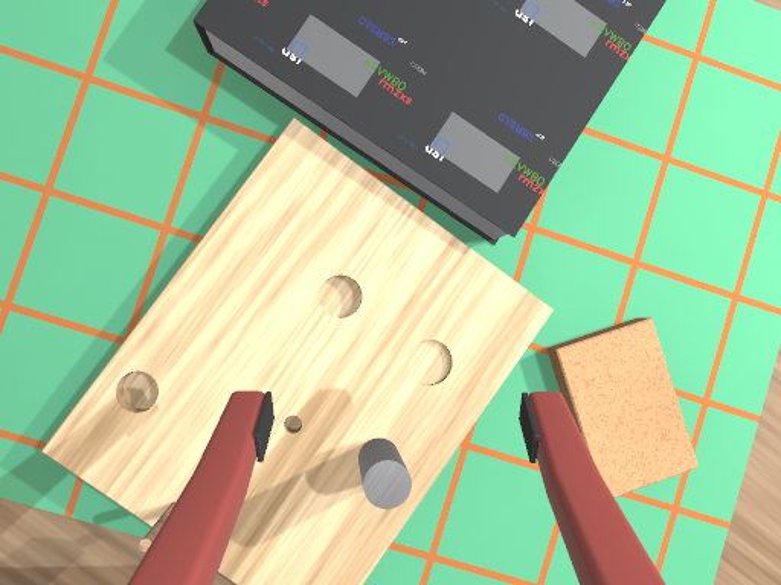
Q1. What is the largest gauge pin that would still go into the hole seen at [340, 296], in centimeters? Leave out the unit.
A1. 2

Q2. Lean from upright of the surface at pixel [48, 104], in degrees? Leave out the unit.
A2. 90

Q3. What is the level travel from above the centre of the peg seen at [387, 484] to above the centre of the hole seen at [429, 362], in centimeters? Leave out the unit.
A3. 5

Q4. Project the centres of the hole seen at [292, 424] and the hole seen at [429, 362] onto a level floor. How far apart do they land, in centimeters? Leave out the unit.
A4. 6

